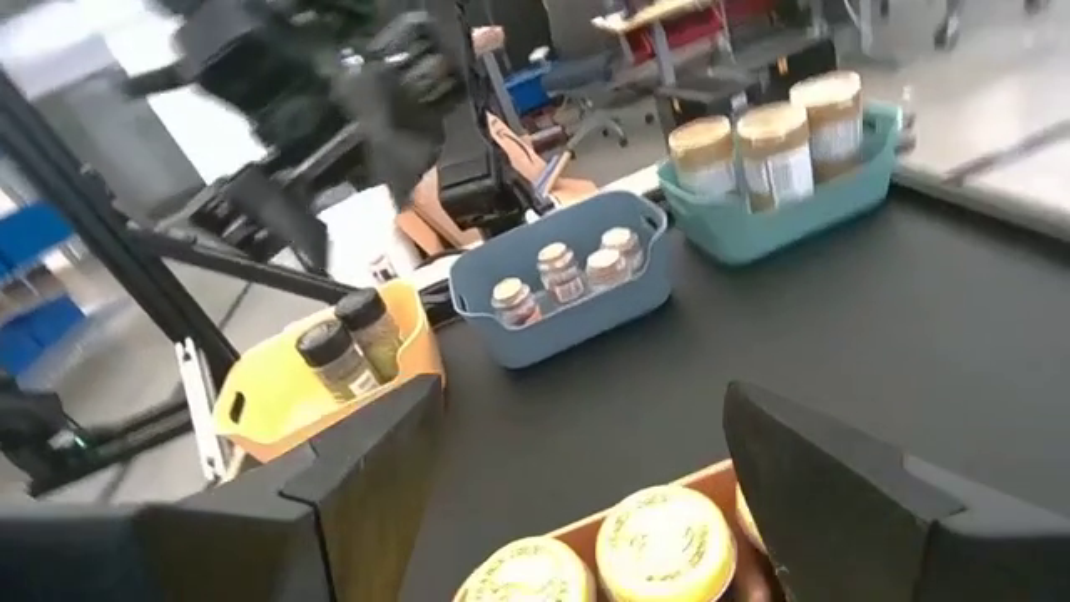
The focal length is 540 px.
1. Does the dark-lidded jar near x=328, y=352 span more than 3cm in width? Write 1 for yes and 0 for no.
1
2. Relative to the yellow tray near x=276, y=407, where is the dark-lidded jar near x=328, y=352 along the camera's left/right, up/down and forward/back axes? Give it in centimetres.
right 9.2, then up 6.6, then back 9.7
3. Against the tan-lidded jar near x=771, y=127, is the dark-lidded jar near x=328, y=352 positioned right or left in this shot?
left
